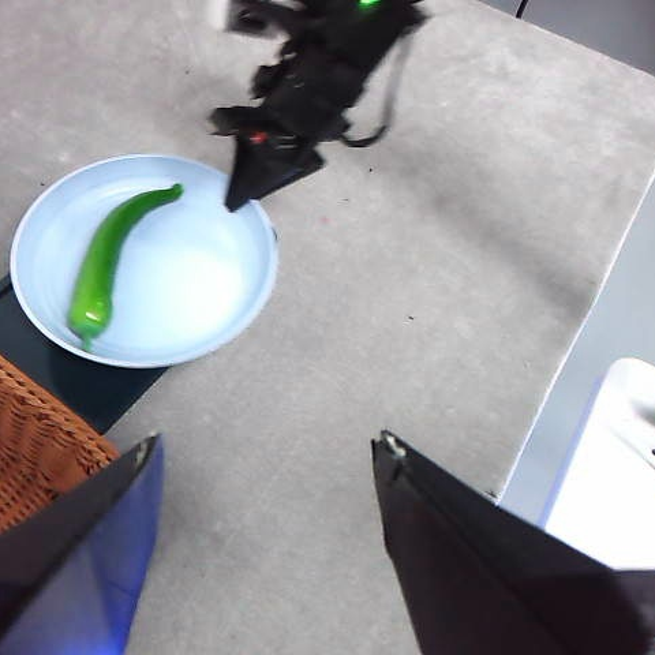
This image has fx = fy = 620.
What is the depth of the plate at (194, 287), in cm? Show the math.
True size: about 21.7 cm
Edge pixels: (10, 261), (277, 261)
Apparent size = 277 - 10 = 267 px
Distance from the camera = focal length * true size / apparent size = 620 * 21.7 / 267 = 50.4 cm
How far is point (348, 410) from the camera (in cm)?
49.7
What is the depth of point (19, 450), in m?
0.435
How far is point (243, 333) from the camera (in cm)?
52.7
